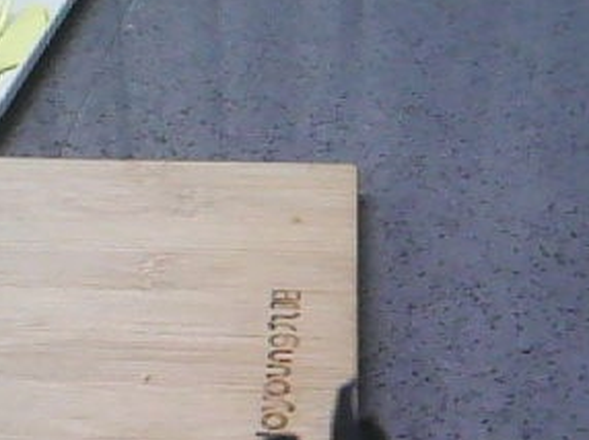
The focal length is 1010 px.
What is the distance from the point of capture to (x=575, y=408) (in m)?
0.32

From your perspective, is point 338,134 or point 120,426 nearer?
point 120,426

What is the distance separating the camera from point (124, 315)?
1.090ft

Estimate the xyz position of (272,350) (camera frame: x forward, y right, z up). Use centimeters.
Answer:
(31.7, -0.7, -4.1)

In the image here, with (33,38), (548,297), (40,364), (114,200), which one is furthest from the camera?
(33,38)

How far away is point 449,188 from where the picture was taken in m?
0.43

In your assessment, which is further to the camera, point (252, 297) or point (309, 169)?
point (309, 169)

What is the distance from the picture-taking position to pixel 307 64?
0.53 meters

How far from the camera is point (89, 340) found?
0.32m

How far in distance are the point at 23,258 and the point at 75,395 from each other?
0.07 m

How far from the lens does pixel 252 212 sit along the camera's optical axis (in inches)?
14.97

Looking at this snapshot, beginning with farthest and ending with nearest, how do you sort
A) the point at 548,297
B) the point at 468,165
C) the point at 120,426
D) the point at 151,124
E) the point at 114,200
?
the point at 151,124 → the point at 468,165 → the point at 114,200 → the point at 548,297 → the point at 120,426

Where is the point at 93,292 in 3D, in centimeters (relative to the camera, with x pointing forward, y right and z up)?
(34.1, -6.7, -2.5)

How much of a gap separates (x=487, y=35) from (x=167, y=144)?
203 mm

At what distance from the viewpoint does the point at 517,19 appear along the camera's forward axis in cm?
57.4

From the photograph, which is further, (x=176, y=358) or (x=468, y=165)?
(x=468, y=165)

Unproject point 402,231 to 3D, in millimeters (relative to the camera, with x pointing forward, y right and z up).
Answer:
(400, 43, -4)

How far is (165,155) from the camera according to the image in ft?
1.48

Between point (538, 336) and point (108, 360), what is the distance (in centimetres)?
14.6

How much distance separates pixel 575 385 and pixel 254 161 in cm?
17.9

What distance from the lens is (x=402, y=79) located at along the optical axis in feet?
1.68

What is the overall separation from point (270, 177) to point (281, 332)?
0.09 metres

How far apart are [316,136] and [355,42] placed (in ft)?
0.35
